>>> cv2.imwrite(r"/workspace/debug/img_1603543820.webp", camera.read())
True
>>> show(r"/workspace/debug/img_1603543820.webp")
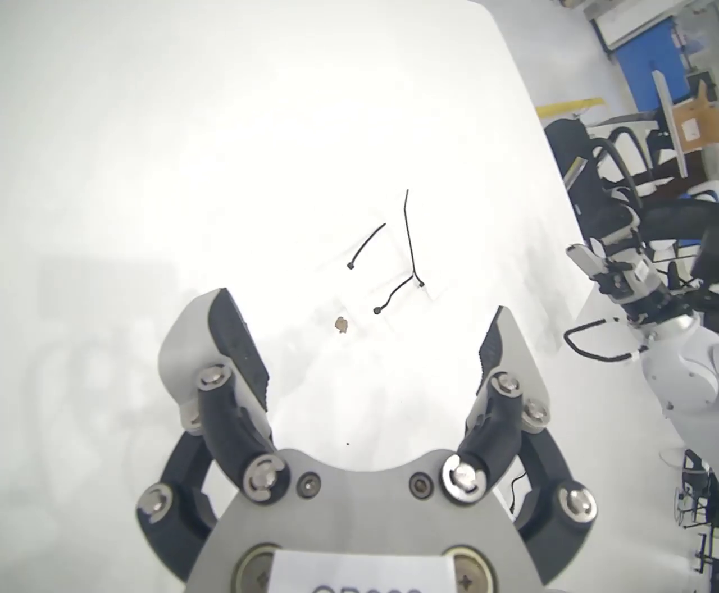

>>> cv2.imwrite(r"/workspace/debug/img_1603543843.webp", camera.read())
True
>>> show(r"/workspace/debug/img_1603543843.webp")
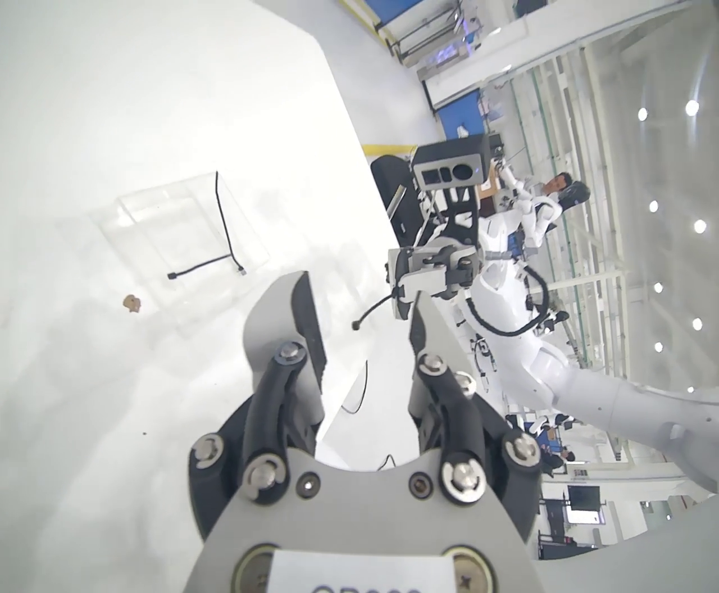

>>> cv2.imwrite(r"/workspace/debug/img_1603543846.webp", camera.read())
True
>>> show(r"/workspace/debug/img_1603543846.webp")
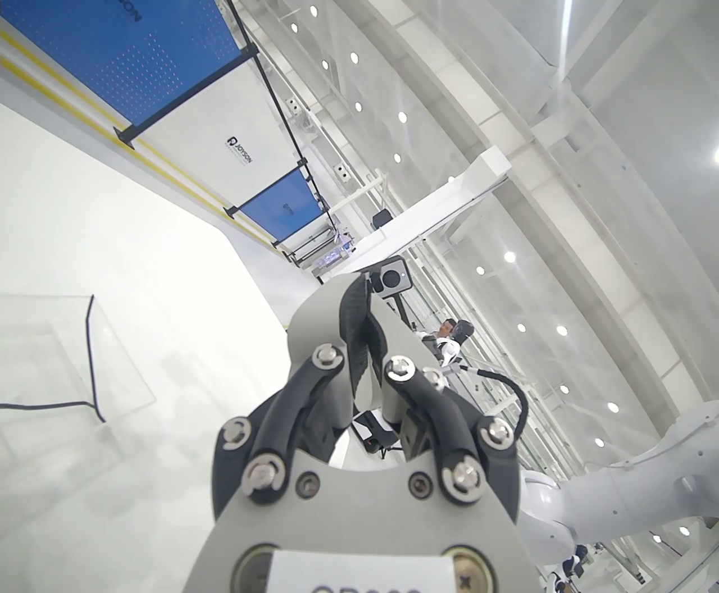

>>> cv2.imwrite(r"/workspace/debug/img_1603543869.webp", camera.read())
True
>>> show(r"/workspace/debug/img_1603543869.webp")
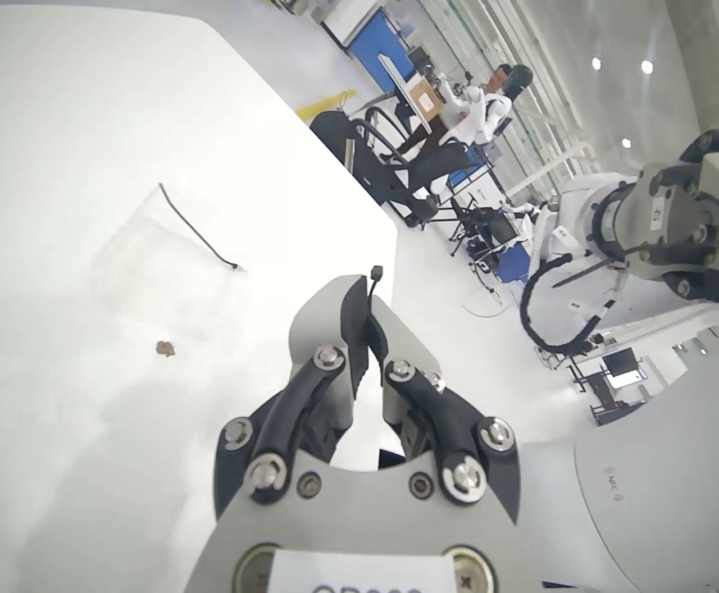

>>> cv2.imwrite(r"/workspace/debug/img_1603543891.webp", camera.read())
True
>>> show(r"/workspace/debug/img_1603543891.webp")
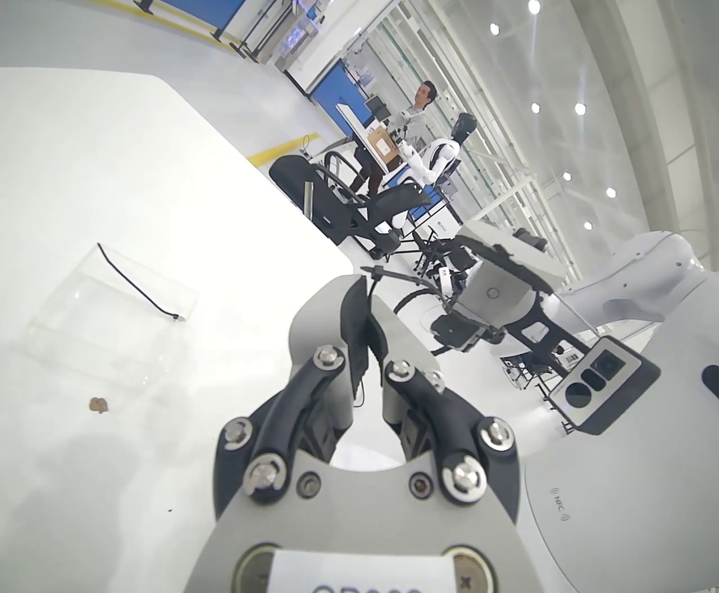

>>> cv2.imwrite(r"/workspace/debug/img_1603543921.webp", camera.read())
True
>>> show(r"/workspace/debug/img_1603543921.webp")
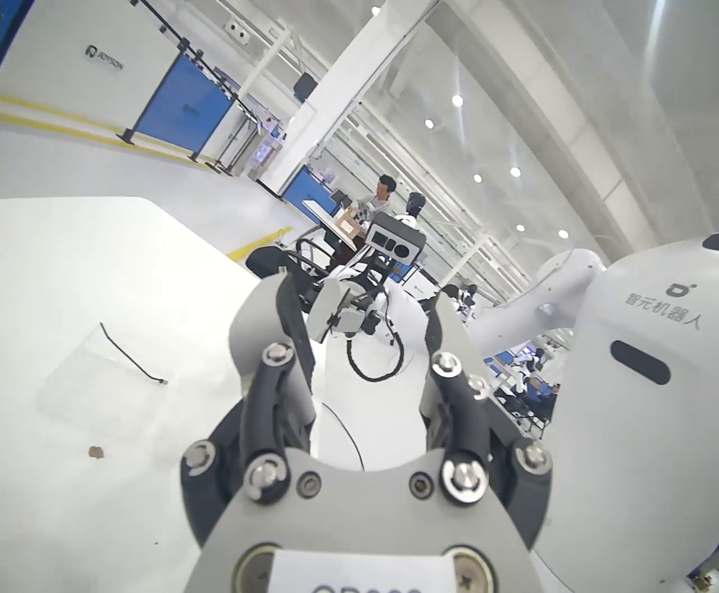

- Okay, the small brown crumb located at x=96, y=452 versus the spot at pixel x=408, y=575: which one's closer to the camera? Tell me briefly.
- The spot at pixel x=408, y=575 is closer.
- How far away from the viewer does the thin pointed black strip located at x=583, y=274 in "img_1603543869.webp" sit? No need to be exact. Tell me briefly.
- Somewhere near 22cm.
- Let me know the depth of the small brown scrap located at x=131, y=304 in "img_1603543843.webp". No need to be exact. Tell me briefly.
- About 20cm.
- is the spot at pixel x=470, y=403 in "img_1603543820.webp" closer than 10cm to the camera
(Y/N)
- N
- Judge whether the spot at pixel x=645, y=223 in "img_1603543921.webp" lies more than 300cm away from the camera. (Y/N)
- Y
